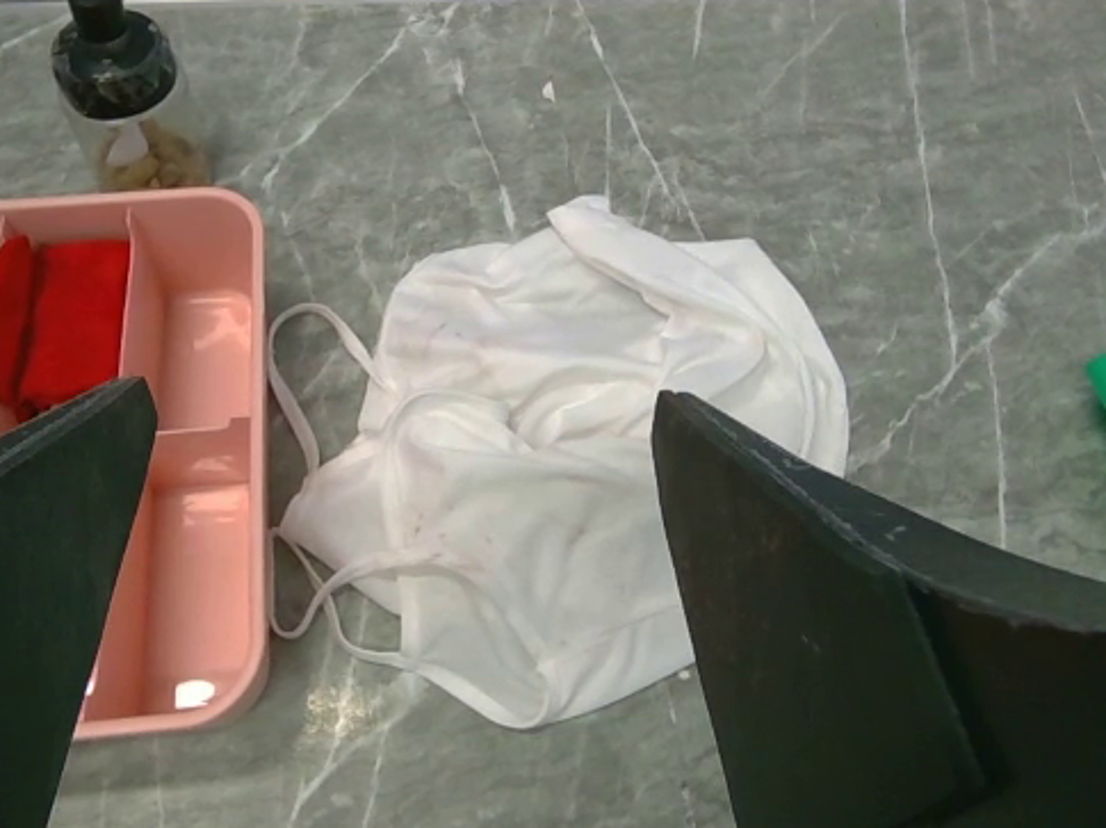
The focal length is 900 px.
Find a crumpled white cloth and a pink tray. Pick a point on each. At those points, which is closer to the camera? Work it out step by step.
Crumpled white cloth: pixel (589, 434), depth ≈ 43.3 cm
Pink tray: pixel (208, 434), depth ≈ 38.1 cm
Depths: 38.1 < 43.3
Closer: pink tray
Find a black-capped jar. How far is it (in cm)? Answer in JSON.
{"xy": [117, 78], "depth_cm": 43.0}
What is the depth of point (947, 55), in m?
0.61
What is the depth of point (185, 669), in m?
0.39
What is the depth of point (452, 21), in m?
0.61
